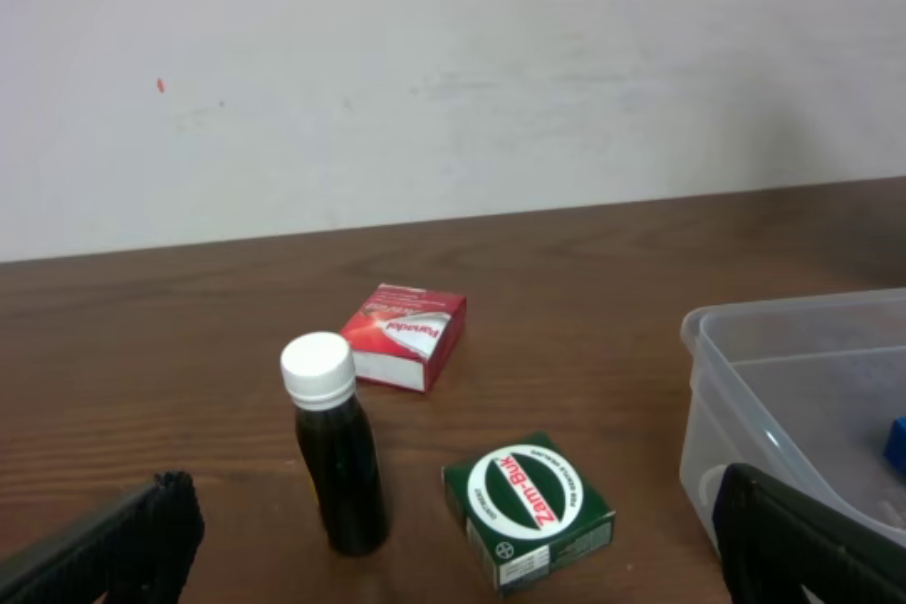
Query: Would a move to the left bring the gripper in line with the red cardboard ActiFast carton at (403, 329)? Format: JSON
Result: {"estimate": true}
Query: What lateral and vertical jog brings the TCP onto the line toward the dark green carton at (534, 517), in centimeters? A rough figure will do. Format: JSON Positive means right and up.
Result: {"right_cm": 4, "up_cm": -13}
Query: Along the tool's pointing axis, how far past the tip is the dark green carton at (534, 517), in centimeters? A rough figure will do. Format: JSON
Result: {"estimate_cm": 11}
